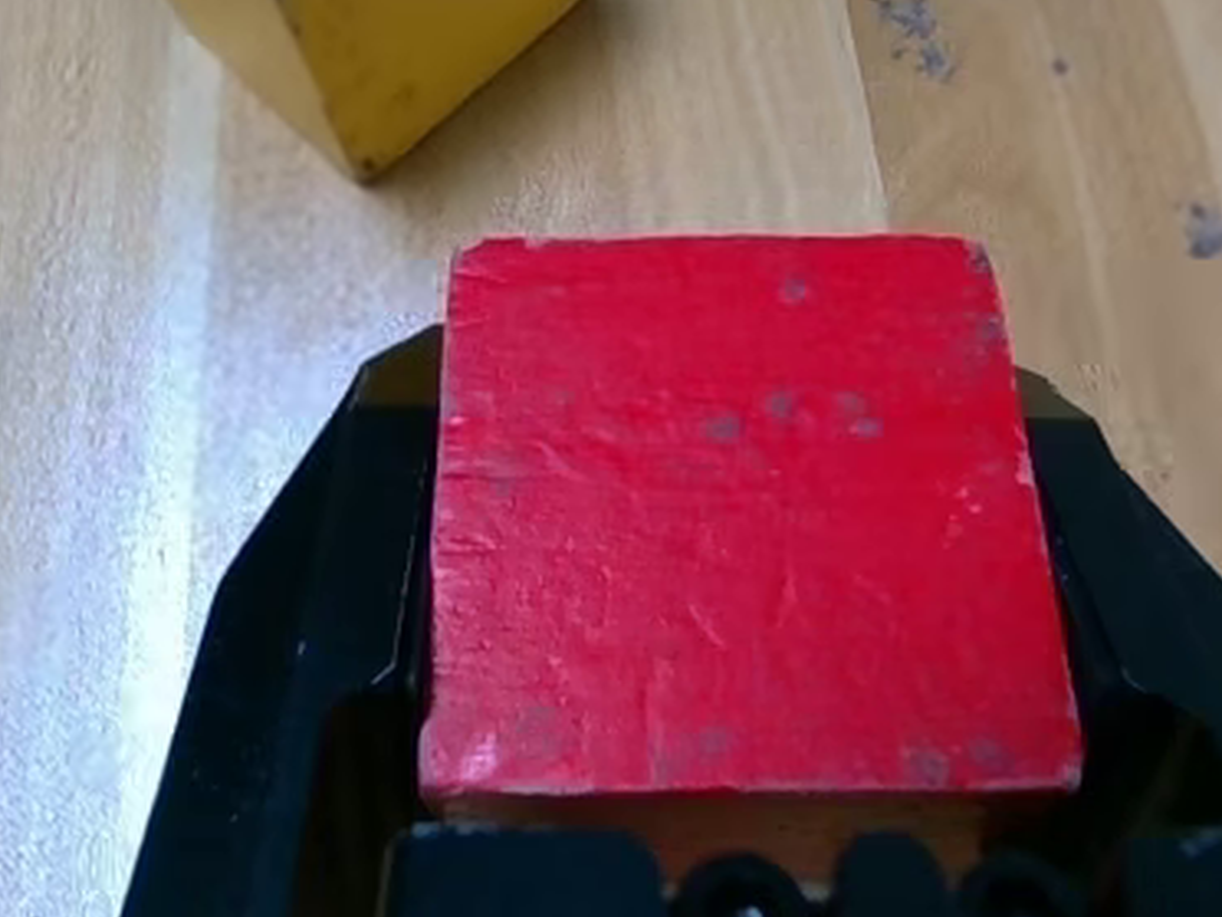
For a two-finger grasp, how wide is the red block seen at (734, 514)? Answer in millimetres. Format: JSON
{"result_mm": 41}

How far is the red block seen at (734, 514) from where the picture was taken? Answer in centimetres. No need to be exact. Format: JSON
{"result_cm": 9}

